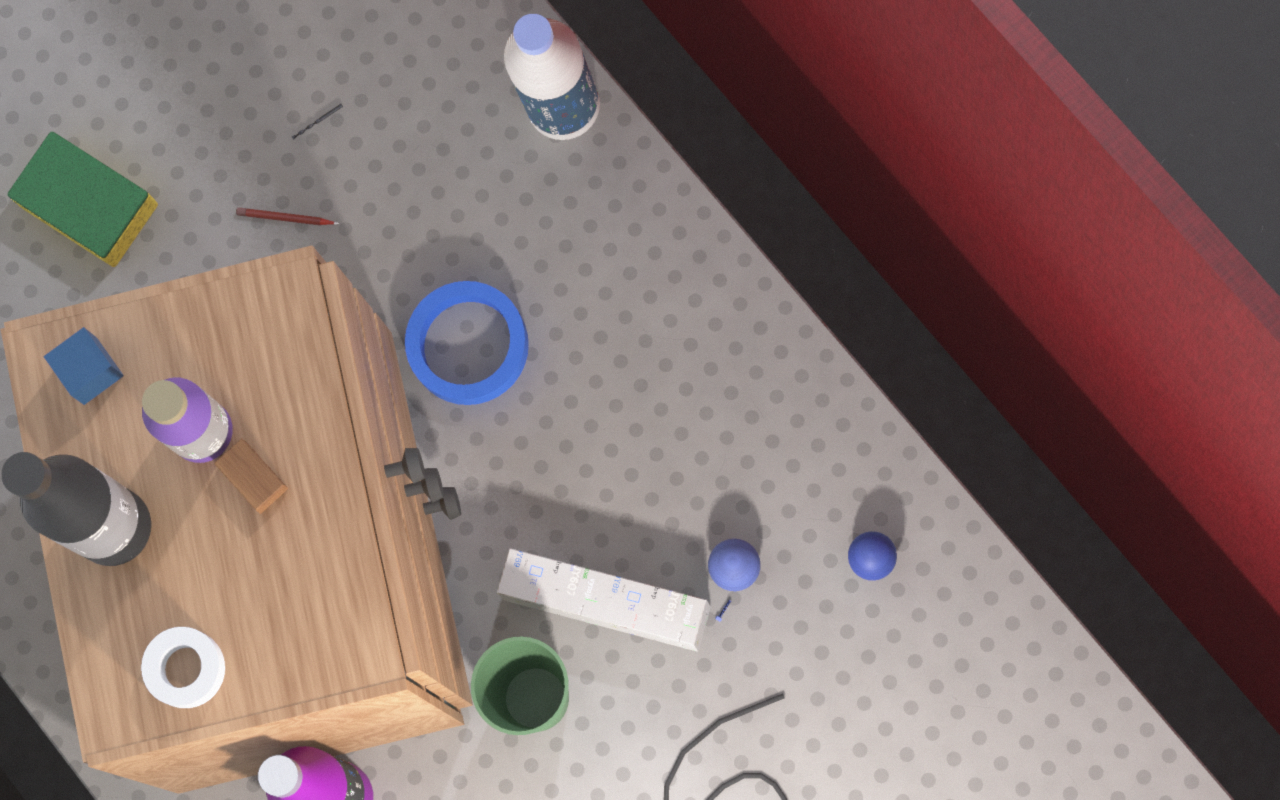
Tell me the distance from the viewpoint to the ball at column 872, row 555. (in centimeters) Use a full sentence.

In this image, the depth of the ball at column 872, row 555 is roughly 254 centimeters.

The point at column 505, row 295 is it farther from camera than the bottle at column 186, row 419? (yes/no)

Yes.

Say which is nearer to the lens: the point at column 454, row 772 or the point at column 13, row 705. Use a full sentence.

Of the point at column 454, row 772 and the point at column 13, row 705, the one in front from the camera's view is the point at column 454, row 772.

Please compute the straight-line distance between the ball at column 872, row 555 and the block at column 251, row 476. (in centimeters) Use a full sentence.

In the real scene, the ball at column 872, row 555 and the block at column 251, row 476 are separated by 52 centimeters, point to point.

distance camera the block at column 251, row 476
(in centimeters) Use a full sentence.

From the lens, the block at column 251, row 476 is about 234 centimeters away.

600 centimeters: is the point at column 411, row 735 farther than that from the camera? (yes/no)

No.

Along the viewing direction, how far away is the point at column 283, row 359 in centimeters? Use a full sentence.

The estimated depth of the point at column 283, row 359 from the camera is 237 centimeters.

